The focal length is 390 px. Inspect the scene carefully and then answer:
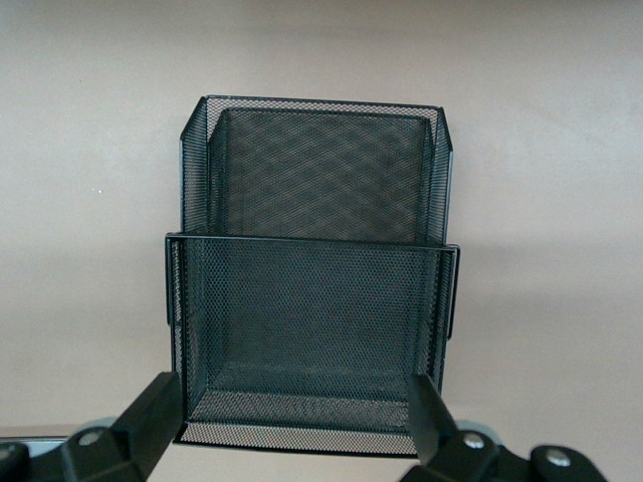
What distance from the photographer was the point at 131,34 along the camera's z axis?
0.455m

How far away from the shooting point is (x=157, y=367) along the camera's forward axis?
51.3 centimetres

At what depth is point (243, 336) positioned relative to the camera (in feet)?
1.602

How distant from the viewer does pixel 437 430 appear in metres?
0.115

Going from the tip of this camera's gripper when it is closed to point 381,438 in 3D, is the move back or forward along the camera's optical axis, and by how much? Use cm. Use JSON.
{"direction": "forward", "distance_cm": 21.2}

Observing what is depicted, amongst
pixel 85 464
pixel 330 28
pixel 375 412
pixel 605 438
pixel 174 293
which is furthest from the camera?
pixel 605 438

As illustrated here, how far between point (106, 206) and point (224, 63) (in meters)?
0.228

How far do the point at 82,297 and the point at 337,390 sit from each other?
349 mm

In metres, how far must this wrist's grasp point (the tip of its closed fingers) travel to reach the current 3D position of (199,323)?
0.274

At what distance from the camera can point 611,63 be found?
44.4cm

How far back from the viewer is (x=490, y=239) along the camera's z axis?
47.6 cm

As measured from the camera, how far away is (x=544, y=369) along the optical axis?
0.497 meters

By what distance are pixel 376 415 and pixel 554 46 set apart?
461 millimetres

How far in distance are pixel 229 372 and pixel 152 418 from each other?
1.250 ft

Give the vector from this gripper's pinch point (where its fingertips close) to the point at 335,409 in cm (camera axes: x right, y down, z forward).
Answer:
(2.3, 12.0, 25.3)

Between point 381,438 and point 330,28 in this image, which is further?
point 330,28

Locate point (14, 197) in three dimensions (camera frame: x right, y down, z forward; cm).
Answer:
(-39.0, -5.7, 48.5)

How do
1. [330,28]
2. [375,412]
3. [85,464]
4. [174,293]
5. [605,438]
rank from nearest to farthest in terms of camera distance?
1. [85,464]
2. [174,293]
3. [375,412]
4. [330,28]
5. [605,438]

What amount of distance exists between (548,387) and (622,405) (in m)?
0.099

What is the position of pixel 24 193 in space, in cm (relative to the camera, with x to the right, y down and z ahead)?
(-37.7, -6.2, 48.4)

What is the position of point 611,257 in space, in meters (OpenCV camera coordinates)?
(0.354, 0.018, 0.474)

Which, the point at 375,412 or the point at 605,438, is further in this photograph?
the point at 605,438

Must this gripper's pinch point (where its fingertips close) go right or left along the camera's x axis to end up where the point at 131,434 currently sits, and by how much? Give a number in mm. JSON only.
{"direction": "left", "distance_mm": 46}

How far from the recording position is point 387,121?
1.502 feet

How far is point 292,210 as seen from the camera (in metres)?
0.476

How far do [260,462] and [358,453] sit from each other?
227mm

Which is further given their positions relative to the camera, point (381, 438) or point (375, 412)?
point (375, 412)
